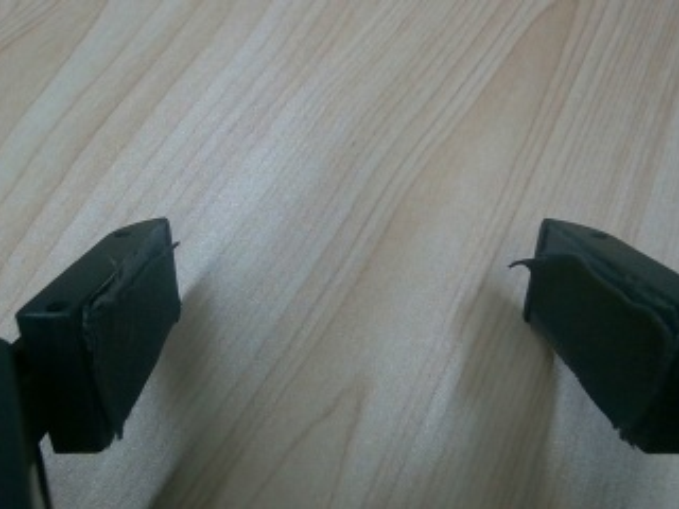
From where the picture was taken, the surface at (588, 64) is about 139 mm away.
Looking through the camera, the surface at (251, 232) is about 109 mm away.
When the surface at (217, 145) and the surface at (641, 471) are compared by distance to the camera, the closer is the surface at (641, 471).
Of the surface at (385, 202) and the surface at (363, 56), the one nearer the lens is the surface at (385, 202).
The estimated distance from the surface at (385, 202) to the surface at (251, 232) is 34 mm.
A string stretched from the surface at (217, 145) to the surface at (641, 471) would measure 119 mm.
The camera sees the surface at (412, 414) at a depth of 94 mm.
